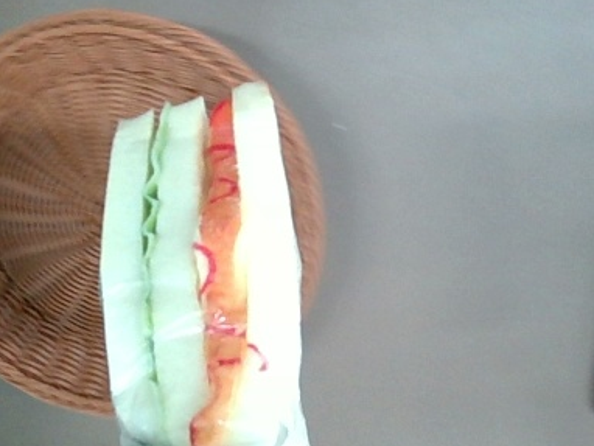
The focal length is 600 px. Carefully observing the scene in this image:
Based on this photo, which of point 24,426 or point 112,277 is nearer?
point 112,277

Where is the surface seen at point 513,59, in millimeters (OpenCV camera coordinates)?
(155, -117, 448)

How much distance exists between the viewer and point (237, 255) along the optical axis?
0.142 meters

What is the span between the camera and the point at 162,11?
1.396 feet

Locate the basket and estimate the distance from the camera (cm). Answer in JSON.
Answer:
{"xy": [6, 216], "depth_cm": 44.7}

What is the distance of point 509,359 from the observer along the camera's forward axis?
51.1 cm

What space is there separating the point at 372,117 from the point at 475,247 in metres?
0.132

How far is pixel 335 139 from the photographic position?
1.496ft

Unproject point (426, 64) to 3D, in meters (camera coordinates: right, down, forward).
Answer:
(0.093, -0.114, 0.445)

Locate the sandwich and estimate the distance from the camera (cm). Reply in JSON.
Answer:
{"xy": [199, 282], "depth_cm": 13.9}

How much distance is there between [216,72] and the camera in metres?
0.382

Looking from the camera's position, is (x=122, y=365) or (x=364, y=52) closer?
(x=122, y=365)

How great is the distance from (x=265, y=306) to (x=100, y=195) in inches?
13.25

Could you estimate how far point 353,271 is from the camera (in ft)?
1.589

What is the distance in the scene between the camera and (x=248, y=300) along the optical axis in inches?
5.41

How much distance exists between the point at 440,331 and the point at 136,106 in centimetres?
29.9

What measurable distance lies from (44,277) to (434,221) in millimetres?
308

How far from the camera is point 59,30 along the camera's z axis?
373 mm

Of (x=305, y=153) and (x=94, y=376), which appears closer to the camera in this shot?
(x=305, y=153)
